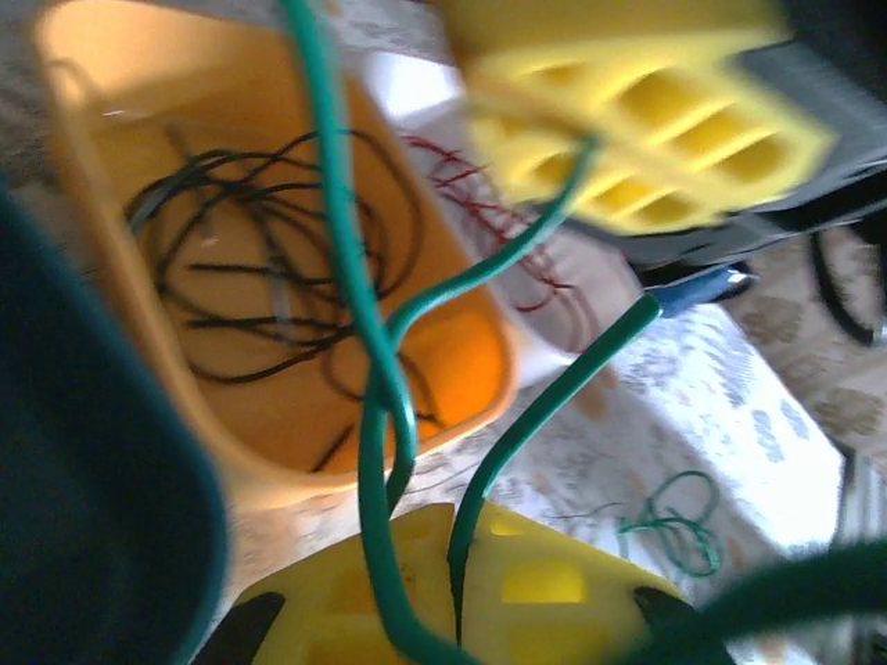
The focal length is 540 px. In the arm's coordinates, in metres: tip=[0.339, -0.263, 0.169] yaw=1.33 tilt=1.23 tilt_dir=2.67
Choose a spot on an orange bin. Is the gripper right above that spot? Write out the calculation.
Orange bin: at (140, 75)
Going straight down, the gripper lands at: (228, 662)
Gap right in the image ≈ -0.116 m
Gap up in the image ≈ 0.235 m
Image right, in the arm's axes = (cos(yaw), sin(yaw)) = (cos(1.33), sin(1.33)) = (0.238, 0.971)
Image up, in the arm's axes = (-sin(yaw), cos(yaw)) = (-0.971, 0.238)
Move = gap right × image right + gap up × image up = -0.116 × (0.238, 0.971) + 0.235 × (-0.971, 0.238) = (-0.256, -0.057) m
New position = tip + move = (0.339, -0.263) + (-0.256, -0.057) = (0.083, -0.320) m
Distance to move = √((-0.256)² + (-0.057)²) = 0.262 m
Lined up (within 0.02 m)? 0.262 ≥ 0.02, so no
